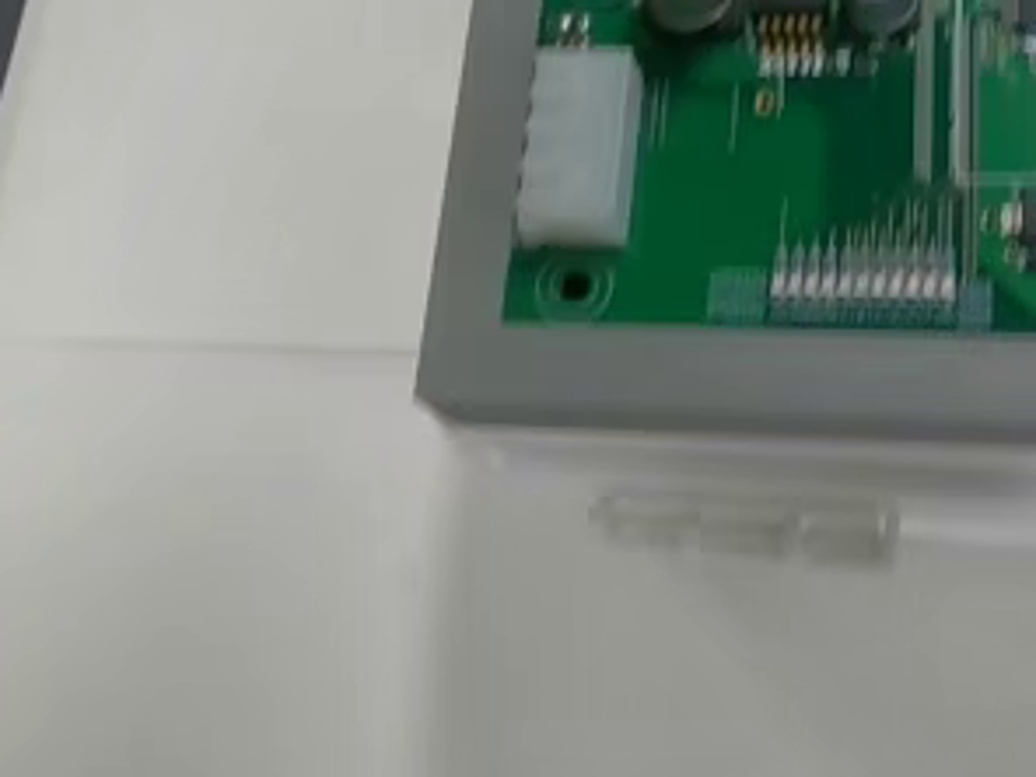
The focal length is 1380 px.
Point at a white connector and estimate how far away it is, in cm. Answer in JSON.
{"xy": [586, 120], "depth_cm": 16.9}
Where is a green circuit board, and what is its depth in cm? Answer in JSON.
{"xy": [960, 169], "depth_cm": 16.7}
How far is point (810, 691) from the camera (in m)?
0.301
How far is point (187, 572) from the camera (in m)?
0.334
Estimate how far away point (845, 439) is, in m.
0.166
